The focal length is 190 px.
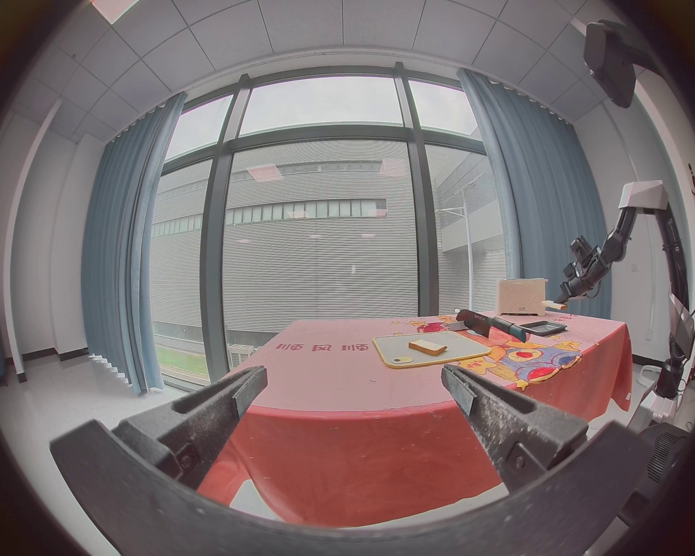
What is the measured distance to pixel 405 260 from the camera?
1.191 metres

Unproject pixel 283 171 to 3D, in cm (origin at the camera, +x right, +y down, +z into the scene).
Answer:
(-44.5, -73.5, 118.2)

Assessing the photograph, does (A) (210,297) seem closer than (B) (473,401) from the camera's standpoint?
No

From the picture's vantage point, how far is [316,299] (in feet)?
3.898

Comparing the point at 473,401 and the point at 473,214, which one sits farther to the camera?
the point at 473,214

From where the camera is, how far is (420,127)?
3.495 feet

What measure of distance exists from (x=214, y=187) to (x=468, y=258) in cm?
180.1

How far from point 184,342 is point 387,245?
1678mm

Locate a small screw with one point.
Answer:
(519, 461)

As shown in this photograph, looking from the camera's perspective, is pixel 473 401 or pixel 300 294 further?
pixel 300 294

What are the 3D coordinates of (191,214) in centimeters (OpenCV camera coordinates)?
(-116.9, -46.5, 113.5)

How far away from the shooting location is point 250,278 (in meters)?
1.190

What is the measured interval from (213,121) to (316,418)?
2.106 metres

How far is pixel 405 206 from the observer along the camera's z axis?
1189 millimetres

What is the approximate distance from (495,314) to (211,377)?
1749 mm

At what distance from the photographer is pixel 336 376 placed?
0.314 meters

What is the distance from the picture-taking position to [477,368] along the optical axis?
0.295m

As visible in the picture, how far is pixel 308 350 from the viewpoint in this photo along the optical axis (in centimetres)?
44.3
